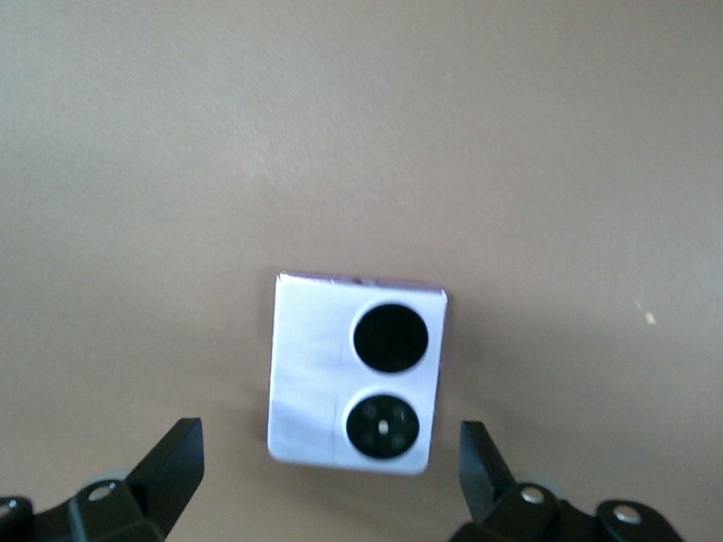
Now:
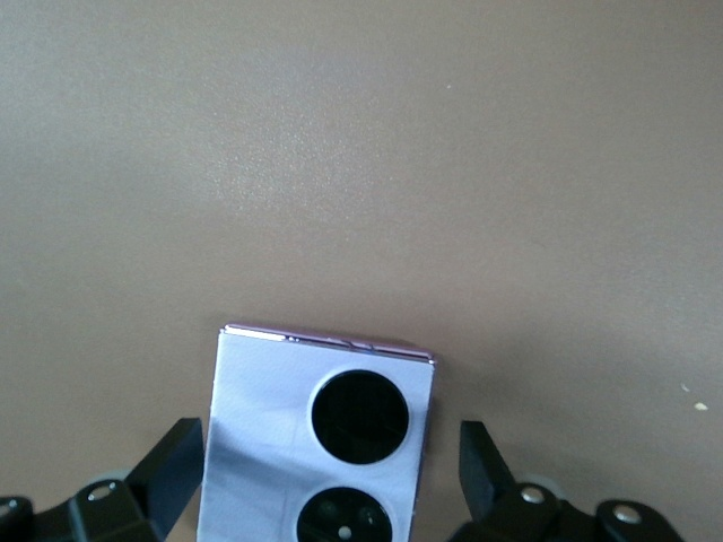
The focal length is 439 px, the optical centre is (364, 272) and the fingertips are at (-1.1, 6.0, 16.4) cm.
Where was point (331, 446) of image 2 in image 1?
[369, 361]
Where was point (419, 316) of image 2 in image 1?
[432, 260]
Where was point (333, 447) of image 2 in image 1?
[371, 361]
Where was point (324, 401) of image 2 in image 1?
[362, 327]
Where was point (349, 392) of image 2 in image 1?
[382, 318]
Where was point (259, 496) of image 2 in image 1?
[315, 404]
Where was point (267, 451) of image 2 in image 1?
[319, 369]
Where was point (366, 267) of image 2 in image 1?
[388, 223]
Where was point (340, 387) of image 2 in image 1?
[374, 316]
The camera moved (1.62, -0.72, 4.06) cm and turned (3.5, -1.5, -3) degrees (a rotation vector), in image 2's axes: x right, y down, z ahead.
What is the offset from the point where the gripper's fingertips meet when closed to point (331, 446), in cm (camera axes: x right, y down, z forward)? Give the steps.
Same point in image 1: (369, 361)
Lens distortion: small
Corrected for the turn = (369, 361) rotated by (-3.5, 1.5, 3) degrees = (375, 390)
Parallax in y = 390 - 446 = -56 px
Pixels from centre = 390 - 272 = 118 px
Depth = (focal length * move down - pixels from centre * move ahead) / parallax = (439 * (-0.72) - 118 * 4.06) / (-56) = (-316.08 - 479.08) / (-56) = -795.16 / (-56) = 14.2 cm
Right of the camera = (x - centre x) * depth / focal length = (331 - 364) * 14.2 / 439 = -1.1 cm
Down from the camera = (y - centre y) * depth / focal length = (446 - 272) * 14.2 / 439 = 5.6 cm
From the fingertips = (right, down, depth) - fingertips = (-1.1, 5.6, 14.2) - (-1.1, 6.0, 16.4) = (0.0, -0.4, -2.2) cm
Between the fingers? yes
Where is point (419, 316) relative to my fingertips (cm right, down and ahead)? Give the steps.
Same point in image 1: (432, 260)
Lens distortion: small
Corrected for the turn = (432, 260) rotated by (-3.5, 1.5, 3) degrees = (444, 291)
Parallax in x = 444 - 419 = 25 px
Pixels from centre = 444 - 364 = 80 px
Depth = (focal length * move right - pixels from centre * move ahead) / parallax = (439 * 1.62 - 80 * 4.06) / 25 = (711.18 - 324.8) / 25 = 386.38 / 25 = 15.5 cm
Right of the camera = (x - centre x) * depth / focal length = (419 - 364) * 15.5 / 439 = 1.9 cm
Down from the camera = (y - centre y) * depth / focal length = (316 - 272) * 15.5 / 439 = 1.6 cm
From the fingertips = (right, down, depth) - fingertips = (1.9, 1.6, 15.5) - (-1.1, 6.0, 16.4) = (3.0, -4.4, -0.9) cm
Between the fingers? no
